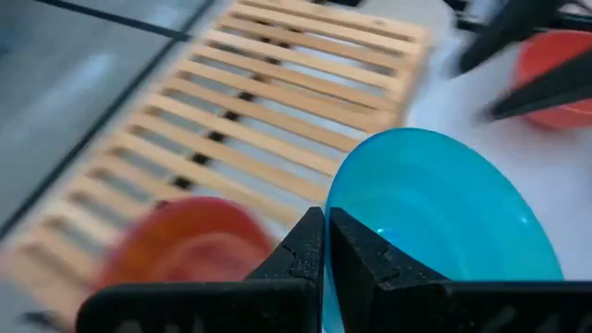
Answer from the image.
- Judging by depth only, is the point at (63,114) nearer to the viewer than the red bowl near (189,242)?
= No.
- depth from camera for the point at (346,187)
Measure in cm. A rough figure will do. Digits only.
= 13
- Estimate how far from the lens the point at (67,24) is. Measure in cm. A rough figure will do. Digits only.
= 213
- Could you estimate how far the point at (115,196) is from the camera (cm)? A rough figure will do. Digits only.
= 27
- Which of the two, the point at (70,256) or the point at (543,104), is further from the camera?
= point at (70,256)
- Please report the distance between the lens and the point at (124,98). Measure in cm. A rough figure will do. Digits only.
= 169
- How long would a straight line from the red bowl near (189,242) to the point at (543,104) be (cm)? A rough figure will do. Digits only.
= 22
